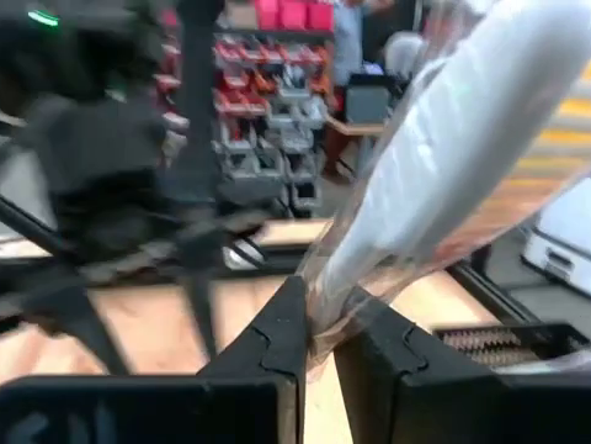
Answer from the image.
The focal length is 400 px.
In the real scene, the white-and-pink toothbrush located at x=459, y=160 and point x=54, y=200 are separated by 0.177 m, point to point.
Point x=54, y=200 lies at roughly 0.175 m from the camera.
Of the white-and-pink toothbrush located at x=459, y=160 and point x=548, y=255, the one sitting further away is point x=548, y=255.
